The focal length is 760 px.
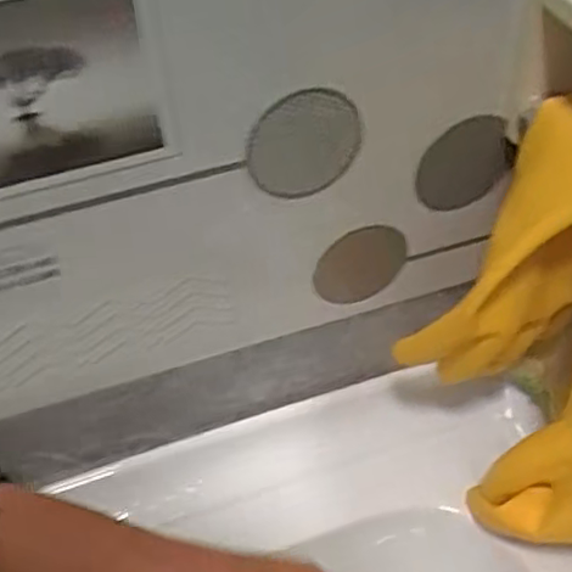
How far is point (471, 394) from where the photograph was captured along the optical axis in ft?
2.120

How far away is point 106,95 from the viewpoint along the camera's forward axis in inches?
15.45

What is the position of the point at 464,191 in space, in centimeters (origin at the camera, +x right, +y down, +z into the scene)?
(12.2, -6.2, 53.2)

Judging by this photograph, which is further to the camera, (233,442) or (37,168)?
(233,442)

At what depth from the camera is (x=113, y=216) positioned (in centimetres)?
43.9

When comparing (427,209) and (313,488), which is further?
(313,488)

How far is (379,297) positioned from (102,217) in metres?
0.223

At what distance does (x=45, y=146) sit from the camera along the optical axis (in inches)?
15.52

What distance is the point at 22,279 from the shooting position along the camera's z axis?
443mm

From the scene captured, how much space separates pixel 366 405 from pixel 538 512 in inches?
6.90

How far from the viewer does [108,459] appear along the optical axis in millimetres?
582

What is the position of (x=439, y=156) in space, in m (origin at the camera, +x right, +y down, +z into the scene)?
(0.099, -0.081, 0.505)

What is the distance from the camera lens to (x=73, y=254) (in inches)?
17.49

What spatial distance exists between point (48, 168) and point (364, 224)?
21.2cm

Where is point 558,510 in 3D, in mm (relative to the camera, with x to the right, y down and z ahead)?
(180, 149, 485)

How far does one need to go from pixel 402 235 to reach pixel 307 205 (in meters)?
0.087

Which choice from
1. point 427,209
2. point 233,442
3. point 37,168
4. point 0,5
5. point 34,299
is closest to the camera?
point 0,5

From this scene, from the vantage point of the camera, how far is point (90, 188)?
1.381ft

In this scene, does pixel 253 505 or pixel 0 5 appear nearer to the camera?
pixel 0 5

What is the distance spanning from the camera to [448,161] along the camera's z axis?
511mm

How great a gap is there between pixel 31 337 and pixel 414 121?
0.886 ft

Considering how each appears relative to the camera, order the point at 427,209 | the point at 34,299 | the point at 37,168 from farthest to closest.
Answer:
the point at 427,209 > the point at 34,299 > the point at 37,168

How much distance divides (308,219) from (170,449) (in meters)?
0.221
